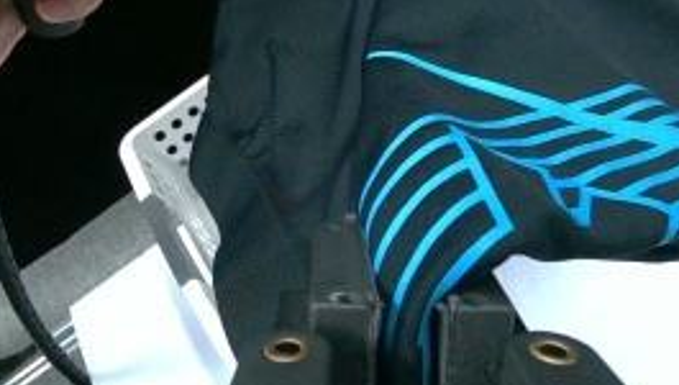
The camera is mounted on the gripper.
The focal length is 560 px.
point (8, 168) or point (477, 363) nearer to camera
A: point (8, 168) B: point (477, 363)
B

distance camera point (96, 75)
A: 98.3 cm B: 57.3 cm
A

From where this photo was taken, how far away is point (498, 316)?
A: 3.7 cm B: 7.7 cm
B

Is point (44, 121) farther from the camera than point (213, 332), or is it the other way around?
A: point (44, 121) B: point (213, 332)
A

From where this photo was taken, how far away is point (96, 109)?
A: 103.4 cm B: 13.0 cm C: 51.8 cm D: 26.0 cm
A

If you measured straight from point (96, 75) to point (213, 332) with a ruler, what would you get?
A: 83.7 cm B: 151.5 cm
A

